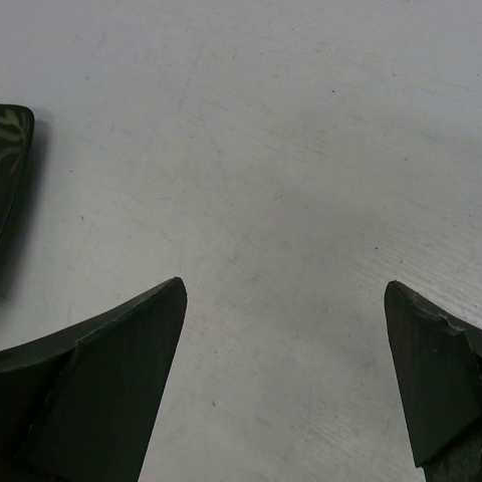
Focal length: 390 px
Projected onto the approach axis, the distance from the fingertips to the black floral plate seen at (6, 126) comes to 21.1 cm.
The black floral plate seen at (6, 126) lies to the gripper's left.
